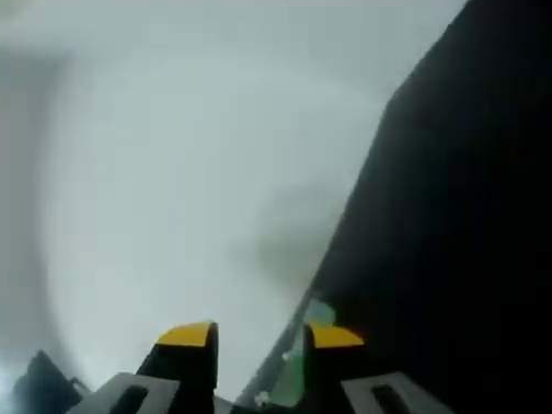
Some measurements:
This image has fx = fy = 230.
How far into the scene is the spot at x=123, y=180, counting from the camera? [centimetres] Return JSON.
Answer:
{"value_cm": 67.7}
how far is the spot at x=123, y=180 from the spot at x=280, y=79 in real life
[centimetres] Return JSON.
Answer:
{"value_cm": 61.1}
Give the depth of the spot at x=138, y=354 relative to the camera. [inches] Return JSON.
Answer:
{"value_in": 31.6}
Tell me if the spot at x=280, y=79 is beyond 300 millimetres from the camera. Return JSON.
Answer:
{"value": true}
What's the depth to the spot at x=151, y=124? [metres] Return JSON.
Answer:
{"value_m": 0.628}
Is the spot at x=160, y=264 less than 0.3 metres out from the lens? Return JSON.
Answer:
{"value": false}
